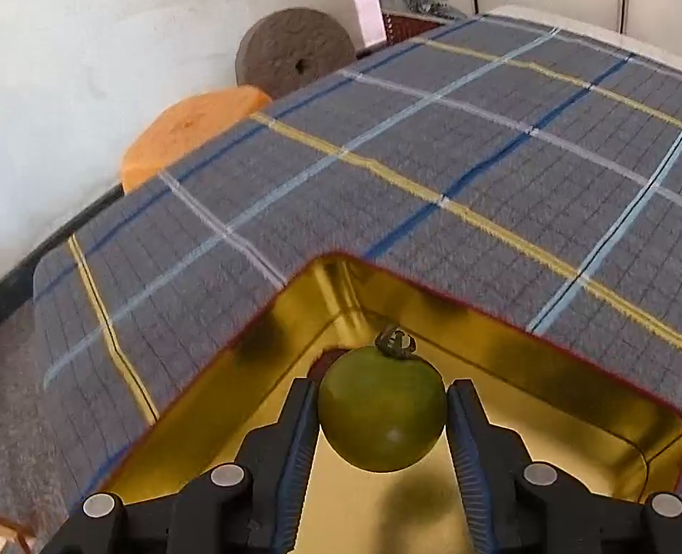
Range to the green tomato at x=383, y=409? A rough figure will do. 10 centimetres.
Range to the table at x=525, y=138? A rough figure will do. 30 centimetres.
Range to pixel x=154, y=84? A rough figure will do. 131 centimetres.
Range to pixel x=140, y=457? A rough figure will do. 16 centimetres.
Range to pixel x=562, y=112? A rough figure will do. 31 centimetres.
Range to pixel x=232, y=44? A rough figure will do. 138 centimetres.
